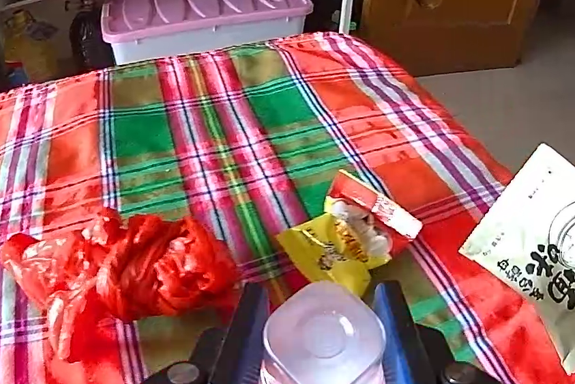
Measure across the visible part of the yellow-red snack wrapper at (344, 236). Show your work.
True span ≈ 5.9 cm
Opposite edges: (307, 278), (383, 195)
Span in the image = √((383 - 307)² + (278 - 195)²) = 113 px
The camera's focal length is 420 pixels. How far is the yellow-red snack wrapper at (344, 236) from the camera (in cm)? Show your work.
Depth = focal length × true span / span in the image = 420 × 5.9 / 113 = 21.9 cm
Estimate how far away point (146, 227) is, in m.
0.165
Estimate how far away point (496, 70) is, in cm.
154.5
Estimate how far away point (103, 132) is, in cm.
27.1
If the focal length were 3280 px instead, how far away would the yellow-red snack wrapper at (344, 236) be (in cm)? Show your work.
Depth = focal length × true span / span in the image = 3280 × 5.9 / 113 = 171.3 cm
